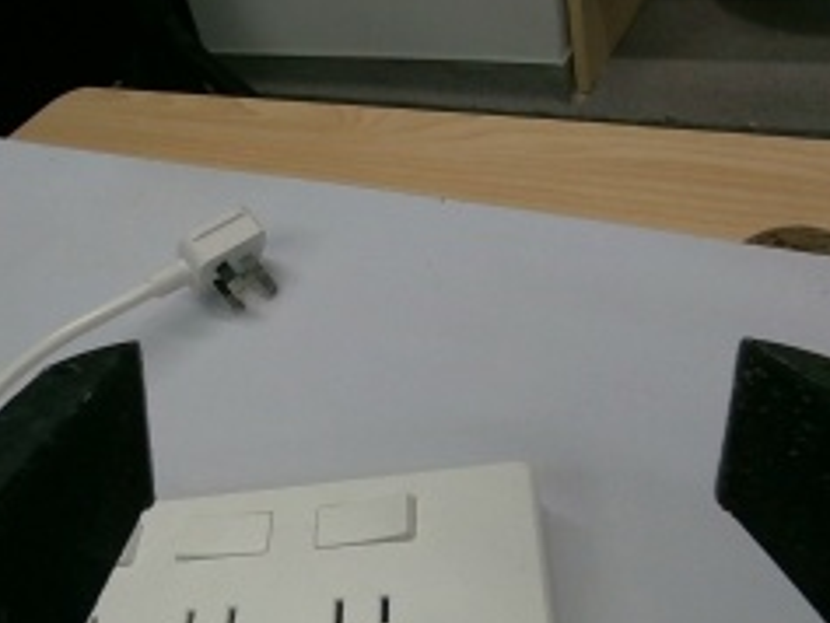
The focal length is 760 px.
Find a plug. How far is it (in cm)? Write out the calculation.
Location: (225, 243)
Opposite edges: (193, 283), (265, 247)
Span in pixels = sqrt((265 - 193)**2 + (283 - 247)**2) = 80 px
Real span ~ 3.6 cm
Distance from the camera = focal length * real span / span in pixels = 760 * 3.6 / 80 = 34.2 cm
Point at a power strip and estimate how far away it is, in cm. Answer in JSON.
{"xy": [323, 621], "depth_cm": 20.3}
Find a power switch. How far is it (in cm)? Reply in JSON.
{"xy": [379, 519], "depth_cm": 21.8}
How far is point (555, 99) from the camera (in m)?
1.405
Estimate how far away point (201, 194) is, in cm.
41.3
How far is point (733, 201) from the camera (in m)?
0.331
